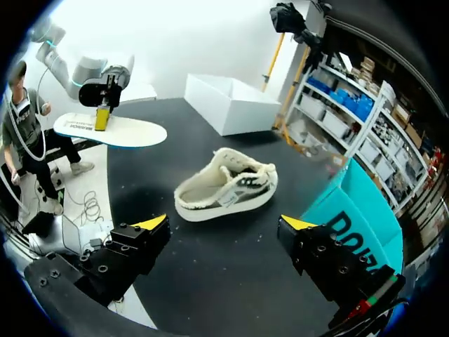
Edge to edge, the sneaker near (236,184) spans 0.131 m.
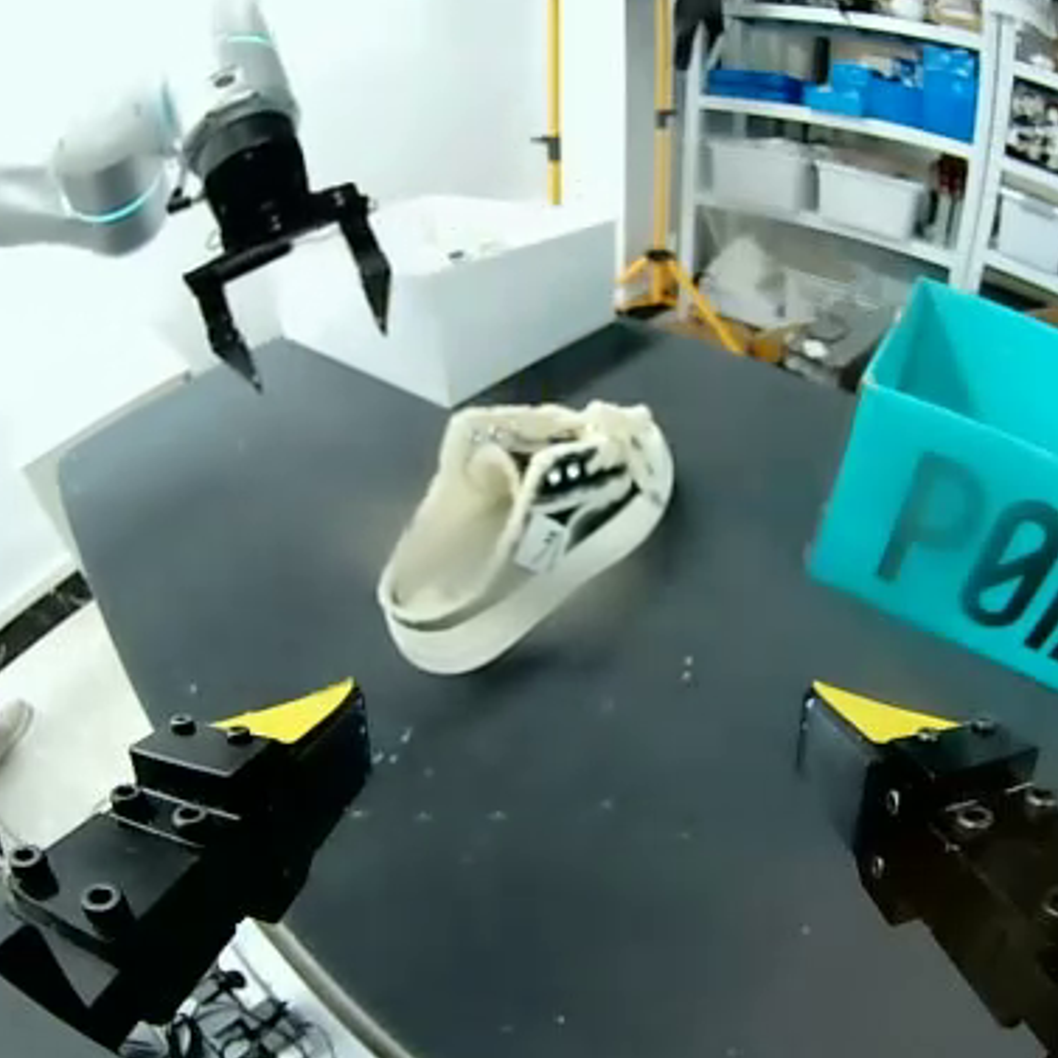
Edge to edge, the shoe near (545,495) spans 0.127 m.
